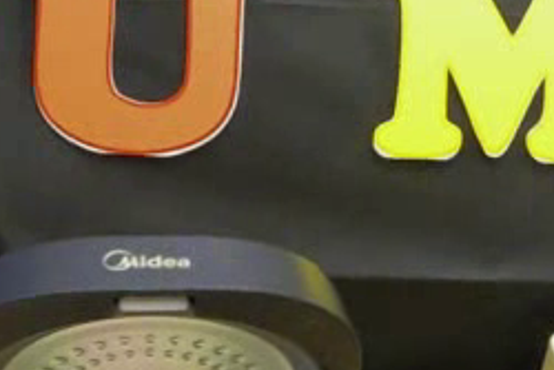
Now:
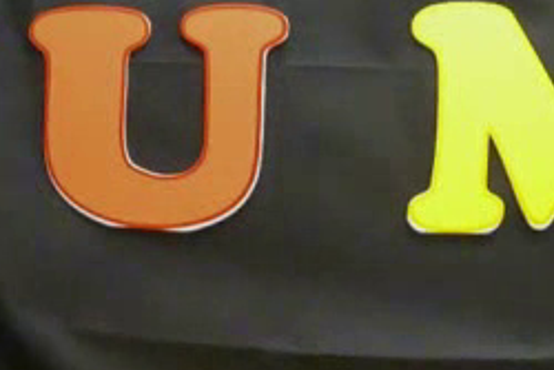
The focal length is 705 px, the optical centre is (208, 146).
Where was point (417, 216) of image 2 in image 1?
[382, 142]
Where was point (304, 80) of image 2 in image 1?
[278, 17]
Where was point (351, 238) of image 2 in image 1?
[320, 162]
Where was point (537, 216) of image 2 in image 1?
[492, 145]
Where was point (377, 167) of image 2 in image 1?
[345, 97]
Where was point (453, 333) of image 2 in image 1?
[416, 253]
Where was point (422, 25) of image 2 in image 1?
out of view
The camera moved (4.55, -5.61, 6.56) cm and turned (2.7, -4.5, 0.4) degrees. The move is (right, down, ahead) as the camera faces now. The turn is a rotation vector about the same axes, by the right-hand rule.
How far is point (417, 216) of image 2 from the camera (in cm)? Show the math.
Same point in image 1: (382, 142)
Lens distortion: too large to triangulate
Depth by eye ≈ 78.8 cm
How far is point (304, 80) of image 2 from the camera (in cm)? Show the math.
Same point in image 1: (278, 17)
Lens distortion: too large to triangulate
Depth by eye ≈ 80.6 cm
